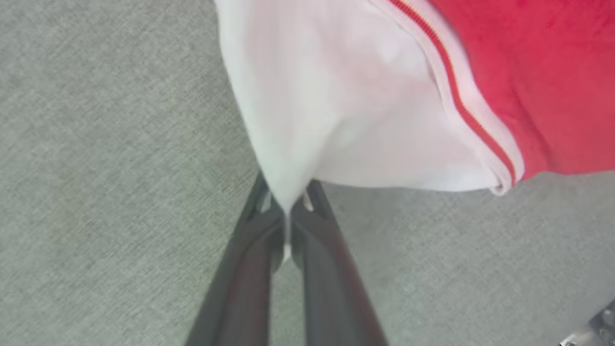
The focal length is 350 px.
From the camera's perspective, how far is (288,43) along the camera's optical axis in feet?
0.435

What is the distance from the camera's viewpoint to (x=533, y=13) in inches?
5.28

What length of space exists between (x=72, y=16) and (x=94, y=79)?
0.092 feet

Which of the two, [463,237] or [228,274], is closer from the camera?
[228,274]

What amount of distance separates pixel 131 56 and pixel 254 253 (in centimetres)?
11.2

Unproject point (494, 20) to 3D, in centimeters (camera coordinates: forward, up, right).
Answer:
(13.6, 6.2, 7.6)

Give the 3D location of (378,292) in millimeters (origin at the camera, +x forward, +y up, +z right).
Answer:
(166, -55, 33)

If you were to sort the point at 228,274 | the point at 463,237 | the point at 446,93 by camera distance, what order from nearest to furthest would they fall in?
the point at 228,274, the point at 446,93, the point at 463,237

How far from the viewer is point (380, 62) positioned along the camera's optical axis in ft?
0.455

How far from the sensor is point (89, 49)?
138 mm

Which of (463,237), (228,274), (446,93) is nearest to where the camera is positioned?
(228,274)

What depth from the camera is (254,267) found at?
0.230ft

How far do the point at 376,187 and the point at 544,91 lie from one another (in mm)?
80

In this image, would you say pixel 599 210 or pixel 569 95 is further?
pixel 599 210

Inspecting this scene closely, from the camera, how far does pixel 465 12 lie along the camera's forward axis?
13.5 cm

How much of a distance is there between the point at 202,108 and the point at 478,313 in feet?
0.534

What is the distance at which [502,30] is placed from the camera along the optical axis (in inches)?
5.38

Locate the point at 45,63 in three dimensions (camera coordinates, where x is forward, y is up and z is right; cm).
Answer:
(13.9, 4.6, -11.1)

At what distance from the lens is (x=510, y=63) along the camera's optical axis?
13.9 centimetres

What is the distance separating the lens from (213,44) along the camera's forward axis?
0.454 feet

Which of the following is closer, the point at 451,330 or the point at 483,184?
the point at 483,184

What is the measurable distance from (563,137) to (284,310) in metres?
0.145

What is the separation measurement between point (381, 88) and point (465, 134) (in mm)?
41
